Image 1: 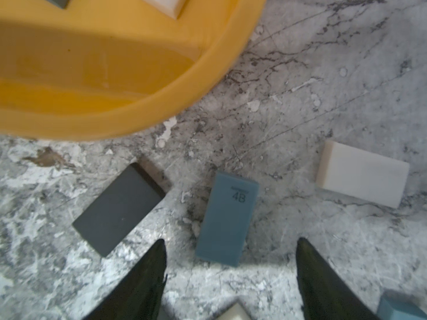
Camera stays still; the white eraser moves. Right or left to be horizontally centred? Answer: left
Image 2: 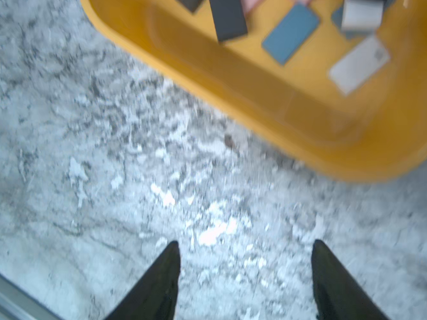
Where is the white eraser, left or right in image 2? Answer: right
